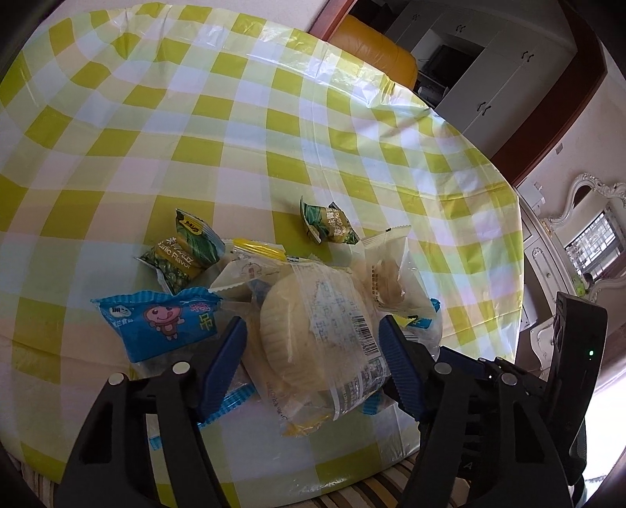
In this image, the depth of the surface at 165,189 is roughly 0.188 m.
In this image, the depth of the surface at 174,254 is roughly 0.137 m.
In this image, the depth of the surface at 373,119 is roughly 0.433 m.
